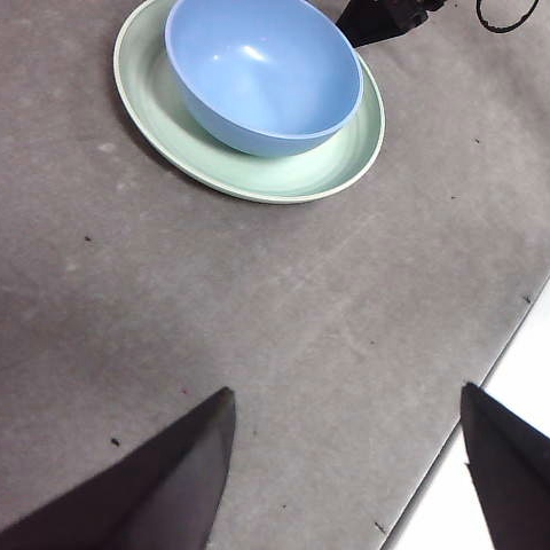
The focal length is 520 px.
How far across, left or right, is the plate at pixel (284,172) from the jaws? Roughly is fine. Use a full sentence.
The left/right displacement of the plate at pixel (284,172) relative to the tool tip is 5 cm to the left.
tool tip to the bowl at pixel (261,71), in tool frame
Roughly is fine. Use a full sentence.
Reaching the bowl at pixel (261,71) means the fingers travel 7 cm to the left, 8 cm up and 34 cm forward.
How far forward along the approach axis does the plate at pixel (284,172) sit relative to the gripper's fingertips? Roughly is fine. Use a full sentence.
The gripper's remaining advance to be level with the plate at pixel (284,172) is 28 cm.
